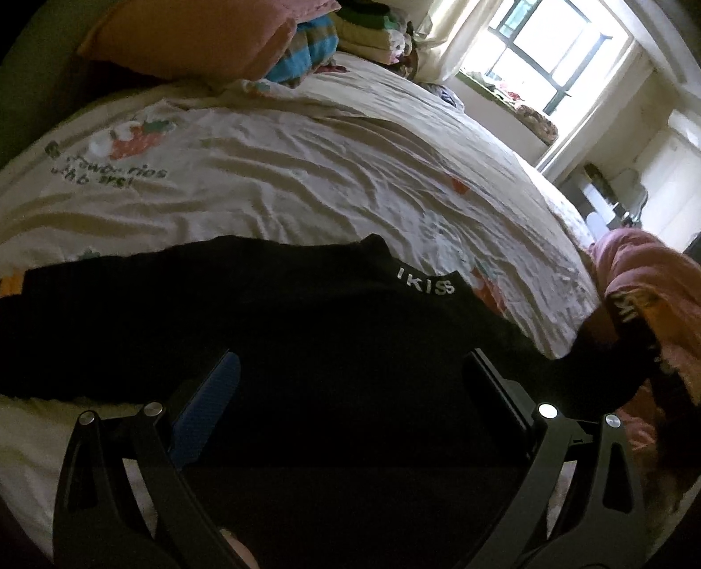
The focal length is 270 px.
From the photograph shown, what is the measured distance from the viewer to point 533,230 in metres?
0.61

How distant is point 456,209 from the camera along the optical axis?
18.56 inches

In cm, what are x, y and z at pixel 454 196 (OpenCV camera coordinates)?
(20.6, -17.4, 49.3)

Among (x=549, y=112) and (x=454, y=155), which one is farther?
(x=549, y=112)

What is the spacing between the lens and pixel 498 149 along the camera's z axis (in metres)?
1.10

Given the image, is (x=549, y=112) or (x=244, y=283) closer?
(x=244, y=283)

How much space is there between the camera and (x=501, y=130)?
6.946 feet

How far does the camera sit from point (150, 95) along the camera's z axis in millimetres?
294

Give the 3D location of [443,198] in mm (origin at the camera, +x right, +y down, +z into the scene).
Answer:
(172, -159, 470)

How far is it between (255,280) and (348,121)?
40.1 cm

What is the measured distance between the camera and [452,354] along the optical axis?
277 mm

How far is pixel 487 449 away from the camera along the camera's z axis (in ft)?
0.70

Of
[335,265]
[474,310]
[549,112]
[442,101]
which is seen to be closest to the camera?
[335,265]

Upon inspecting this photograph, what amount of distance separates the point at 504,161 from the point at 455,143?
38.1cm

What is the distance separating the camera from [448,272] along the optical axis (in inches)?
14.67

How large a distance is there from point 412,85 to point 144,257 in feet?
4.91

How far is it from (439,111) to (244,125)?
99.3 centimetres

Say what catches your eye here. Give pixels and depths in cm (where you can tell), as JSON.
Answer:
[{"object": "bright window", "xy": [549, 44]}, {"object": "pink sleeve", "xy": [651, 279]}, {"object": "pink pillow", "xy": [202, 35]}, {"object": "bed", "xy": [328, 182], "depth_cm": 35.9}, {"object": "black shirt", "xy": [270, 315], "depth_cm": 22.0}]
